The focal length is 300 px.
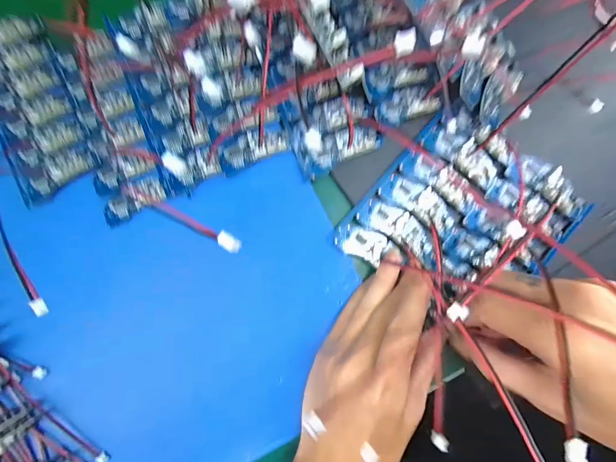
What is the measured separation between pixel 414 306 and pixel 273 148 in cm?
15.4

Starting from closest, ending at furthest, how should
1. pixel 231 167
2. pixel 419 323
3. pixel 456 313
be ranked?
pixel 456 313 → pixel 419 323 → pixel 231 167

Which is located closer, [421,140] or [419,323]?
[419,323]

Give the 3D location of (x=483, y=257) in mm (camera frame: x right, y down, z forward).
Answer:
(135, 21, 238)

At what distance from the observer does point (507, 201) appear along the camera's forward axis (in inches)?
9.69

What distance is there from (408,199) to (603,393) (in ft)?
0.494

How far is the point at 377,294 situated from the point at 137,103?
0.237m

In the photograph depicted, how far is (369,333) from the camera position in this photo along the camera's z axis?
0.195 meters

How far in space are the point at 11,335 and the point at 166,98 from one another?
217mm

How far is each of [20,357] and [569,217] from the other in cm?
44.4

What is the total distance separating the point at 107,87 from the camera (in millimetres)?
242

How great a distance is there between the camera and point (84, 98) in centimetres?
24.3

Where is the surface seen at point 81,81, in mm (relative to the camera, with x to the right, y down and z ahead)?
(-183, -121, 242)

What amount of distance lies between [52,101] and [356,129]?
0.247m

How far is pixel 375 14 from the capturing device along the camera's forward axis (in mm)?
247

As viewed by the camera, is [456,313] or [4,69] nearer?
[456,313]

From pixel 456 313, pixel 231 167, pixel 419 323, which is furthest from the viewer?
pixel 231 167

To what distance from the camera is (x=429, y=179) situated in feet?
0.802

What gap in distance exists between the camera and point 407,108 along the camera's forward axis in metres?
0.243

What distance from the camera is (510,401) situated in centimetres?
13.5

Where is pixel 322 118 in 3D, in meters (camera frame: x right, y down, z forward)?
(0.012, -0.090, 0.246)

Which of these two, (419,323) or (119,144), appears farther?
(119,144)

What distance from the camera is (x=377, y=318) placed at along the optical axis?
200mm
